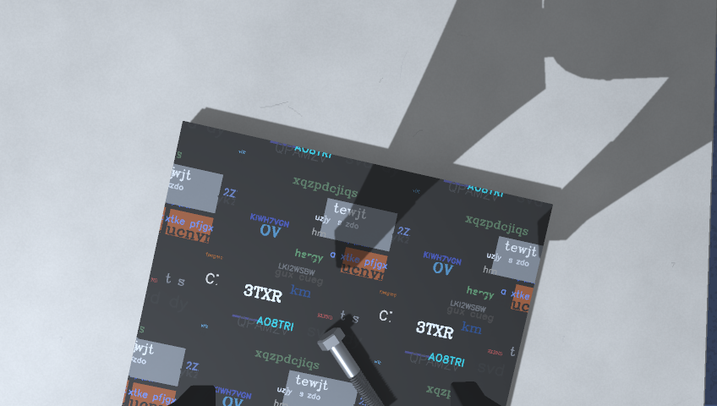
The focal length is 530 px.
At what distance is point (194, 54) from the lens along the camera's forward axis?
0.218 m

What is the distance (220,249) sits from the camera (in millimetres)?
211

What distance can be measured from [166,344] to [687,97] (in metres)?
0.238

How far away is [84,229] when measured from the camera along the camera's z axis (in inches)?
8.60

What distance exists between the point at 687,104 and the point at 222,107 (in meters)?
0.195

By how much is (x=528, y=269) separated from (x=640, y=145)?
7.3cm

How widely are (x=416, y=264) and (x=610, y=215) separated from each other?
8.7cm

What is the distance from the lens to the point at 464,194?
21.4 centimetres

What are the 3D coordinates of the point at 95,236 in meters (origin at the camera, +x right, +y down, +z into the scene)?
(-0.108, 0.014, 0.219)

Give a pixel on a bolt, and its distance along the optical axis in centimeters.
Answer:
(348,365), 20.7 centimeters

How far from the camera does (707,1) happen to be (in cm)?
22.4

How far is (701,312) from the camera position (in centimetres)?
22.9

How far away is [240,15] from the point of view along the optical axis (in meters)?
0.218

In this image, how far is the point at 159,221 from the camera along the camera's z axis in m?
0.219

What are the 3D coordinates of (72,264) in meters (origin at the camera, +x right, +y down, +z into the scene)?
(-0.118, 0.025, 0.219)
